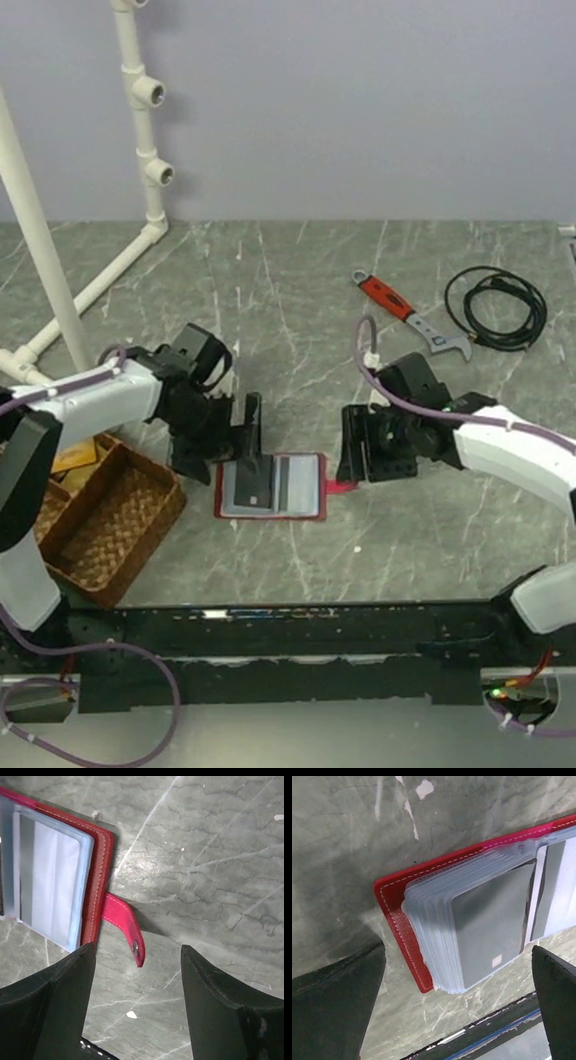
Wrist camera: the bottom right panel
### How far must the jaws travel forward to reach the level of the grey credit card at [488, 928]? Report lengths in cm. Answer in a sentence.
To be level with the grey credit card at [488, 928], the gripper must still advance 0.9 centimeters.

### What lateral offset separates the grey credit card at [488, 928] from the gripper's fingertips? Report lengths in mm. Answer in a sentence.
The left/right gap between the gripper fingers and the grey credit card at [488, 928] measures 18 millimeters to the right.

